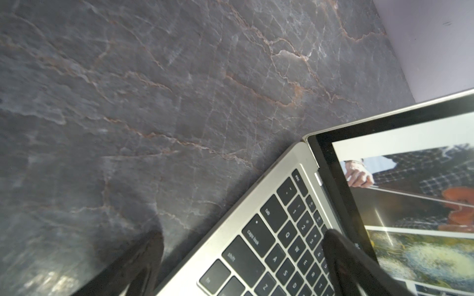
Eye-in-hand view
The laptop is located 0.114 m from the end effector's fingertips.
